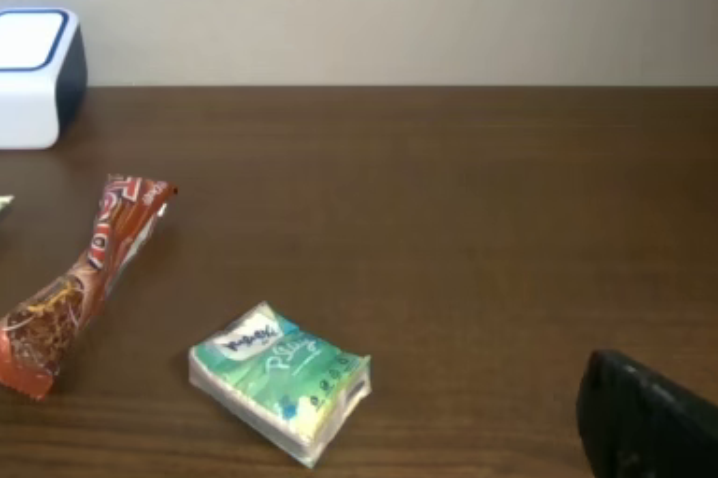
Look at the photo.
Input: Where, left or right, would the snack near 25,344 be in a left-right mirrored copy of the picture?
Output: right
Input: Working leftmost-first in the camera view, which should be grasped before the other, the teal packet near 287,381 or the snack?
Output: the snack
